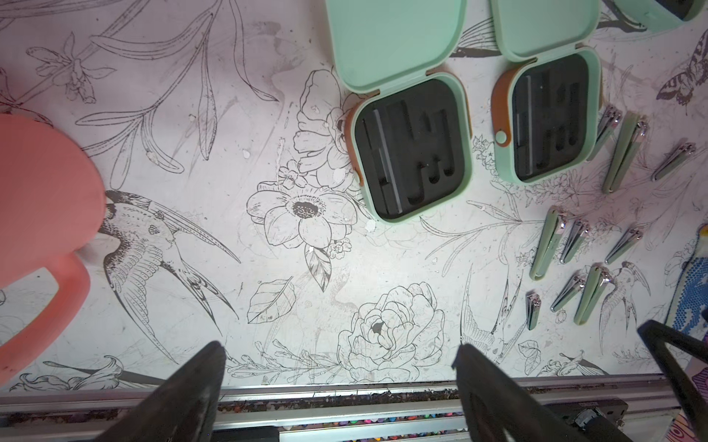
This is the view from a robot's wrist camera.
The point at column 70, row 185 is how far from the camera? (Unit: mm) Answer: roughly 176 mm
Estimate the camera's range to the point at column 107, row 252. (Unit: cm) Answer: roughly 19.9 cm
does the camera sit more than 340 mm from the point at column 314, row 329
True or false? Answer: false
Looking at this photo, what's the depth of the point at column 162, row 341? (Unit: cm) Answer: roughly 22.7 cm
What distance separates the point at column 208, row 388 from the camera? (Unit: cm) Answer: roughly 8.4 cm
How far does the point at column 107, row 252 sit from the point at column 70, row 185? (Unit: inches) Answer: roughly 2.1 in
